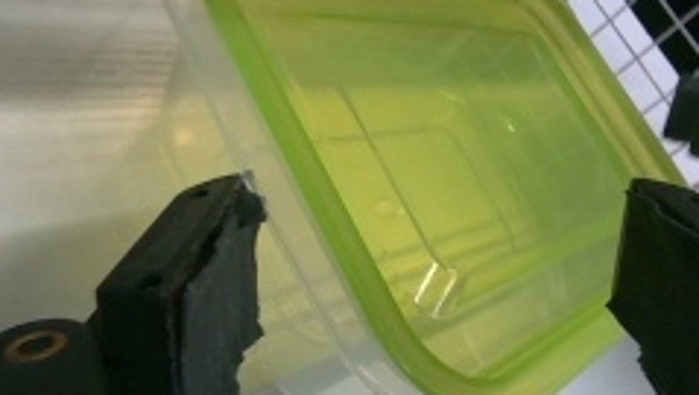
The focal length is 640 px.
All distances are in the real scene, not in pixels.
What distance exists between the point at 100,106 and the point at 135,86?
0.039 feet

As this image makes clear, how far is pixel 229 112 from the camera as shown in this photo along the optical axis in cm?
9.6

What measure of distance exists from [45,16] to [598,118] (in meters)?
0.163

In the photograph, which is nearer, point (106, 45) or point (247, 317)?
point (247, 317)

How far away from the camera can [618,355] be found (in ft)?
0.797

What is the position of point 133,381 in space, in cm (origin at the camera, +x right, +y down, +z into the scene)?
(-2.3, 2.0, 7.0)

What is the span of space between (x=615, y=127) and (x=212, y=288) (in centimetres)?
16.6

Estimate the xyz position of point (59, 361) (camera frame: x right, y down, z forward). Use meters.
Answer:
(-0.028, 0.016, 0.063)

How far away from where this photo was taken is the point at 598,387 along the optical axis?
22.5 centimetres

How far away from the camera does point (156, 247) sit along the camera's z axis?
3.05 inches

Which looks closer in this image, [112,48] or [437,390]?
[437,390]

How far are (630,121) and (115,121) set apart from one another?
0.155m

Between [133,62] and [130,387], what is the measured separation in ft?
0.364

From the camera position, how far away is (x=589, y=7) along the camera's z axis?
420mm

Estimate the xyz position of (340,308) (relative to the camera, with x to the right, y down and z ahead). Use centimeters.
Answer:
(-0.1, 1.5, 8.7)

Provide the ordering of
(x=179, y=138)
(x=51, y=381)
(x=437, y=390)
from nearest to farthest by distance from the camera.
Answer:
(x=51, y=381) < (x=437, y=390) < (x=179, y=138)

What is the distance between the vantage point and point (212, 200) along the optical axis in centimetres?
9.0

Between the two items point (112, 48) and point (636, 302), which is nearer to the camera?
point (636, 302)

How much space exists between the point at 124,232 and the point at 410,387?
0.078 m

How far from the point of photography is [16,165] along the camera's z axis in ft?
0.430

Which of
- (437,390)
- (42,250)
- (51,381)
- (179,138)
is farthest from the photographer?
(179,138)

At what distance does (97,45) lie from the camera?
0.158 m

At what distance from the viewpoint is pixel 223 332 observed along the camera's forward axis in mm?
84
